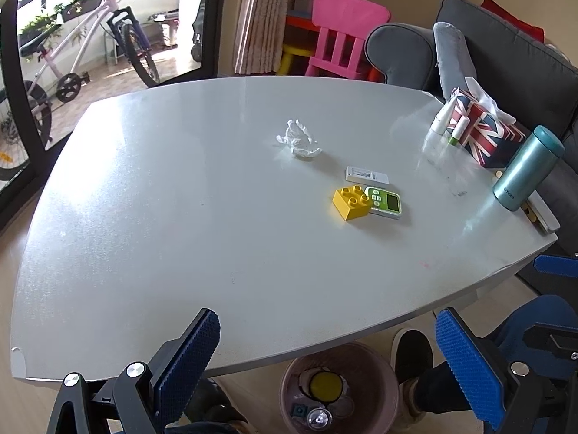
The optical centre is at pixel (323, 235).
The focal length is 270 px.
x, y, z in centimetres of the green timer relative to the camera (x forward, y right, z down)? (31.6, 7.0, -4.5)
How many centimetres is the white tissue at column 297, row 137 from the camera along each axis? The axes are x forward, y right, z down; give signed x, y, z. (32.6, -4.0, -13.1)
